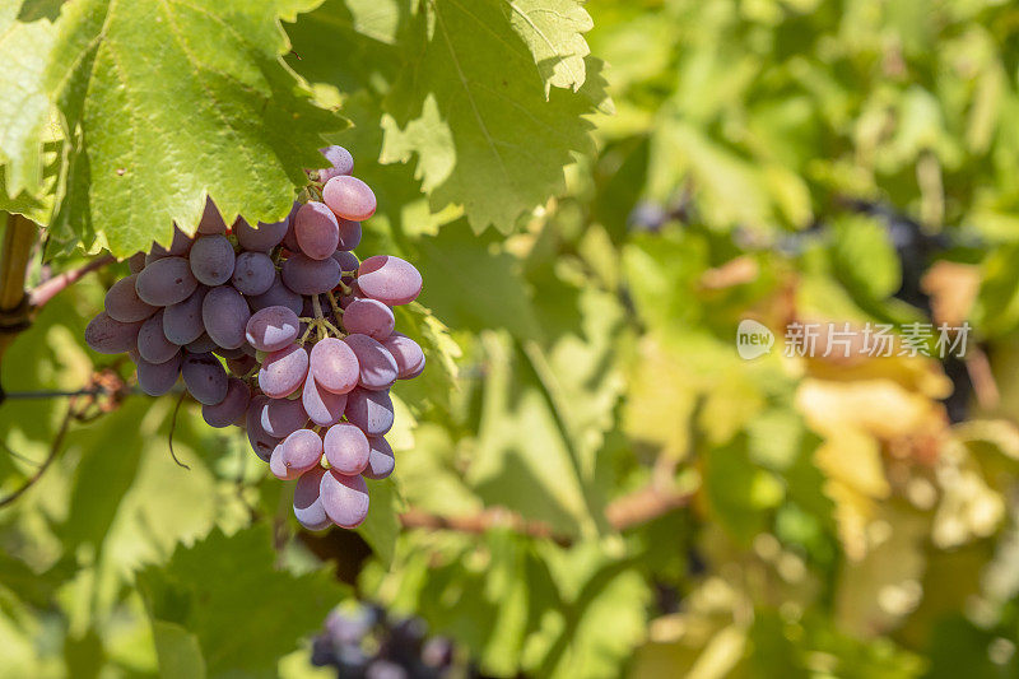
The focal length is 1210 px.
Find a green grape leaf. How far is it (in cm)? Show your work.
Pixel: (235, 603)
Opposite edges: (145, 600), (331, 605)
Size in the image = sqrt((331 - 145)**2 + (605 - 600)**2) = 186 px
Physical size ~ 10.2 cm
Depth = focal length * physical size / size in the image = 1210 * 10.2 / 186 = 66.4 cm
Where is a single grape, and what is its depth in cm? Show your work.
Pixel: (257, 431)
Opposite edges: (252, 399), (265, 461)
Size in the image = sqrt((265 - 252)**2 + (461 - 399)**2) = 63 px
Physical size ~ 2.4 cm
Depth = focal length * physical size / size in the image = 1210 * 2.4 / 63 = 46.1 cm
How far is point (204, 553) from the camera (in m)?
0.659
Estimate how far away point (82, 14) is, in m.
0.439
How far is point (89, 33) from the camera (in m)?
0.441
